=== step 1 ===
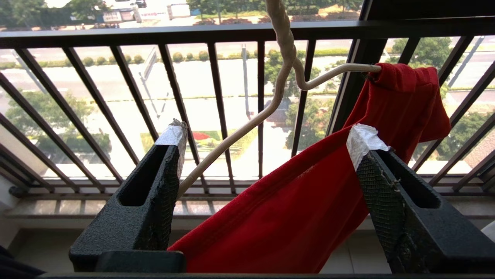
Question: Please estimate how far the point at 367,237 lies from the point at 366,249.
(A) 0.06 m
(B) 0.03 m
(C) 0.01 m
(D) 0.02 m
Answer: (A) 0.06 m

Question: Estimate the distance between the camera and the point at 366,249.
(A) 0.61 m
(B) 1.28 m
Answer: (B) 1.28 m

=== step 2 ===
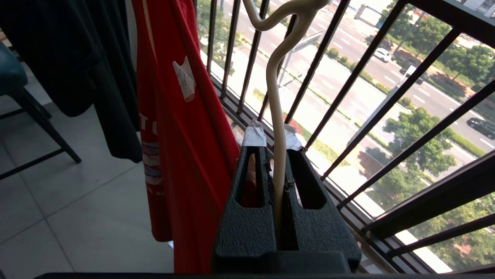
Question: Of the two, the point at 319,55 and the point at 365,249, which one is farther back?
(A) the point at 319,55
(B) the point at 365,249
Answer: (B) the point at 365,249

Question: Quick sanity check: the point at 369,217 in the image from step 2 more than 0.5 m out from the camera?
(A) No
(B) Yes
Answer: (B) Yes

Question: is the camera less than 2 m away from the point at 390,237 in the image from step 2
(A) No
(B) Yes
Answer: (B) Yes

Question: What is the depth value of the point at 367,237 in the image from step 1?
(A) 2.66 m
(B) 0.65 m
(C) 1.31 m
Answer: (C) 1.31 m

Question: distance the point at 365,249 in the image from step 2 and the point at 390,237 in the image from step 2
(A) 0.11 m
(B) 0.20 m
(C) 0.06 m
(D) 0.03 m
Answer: (A) 0.11 m

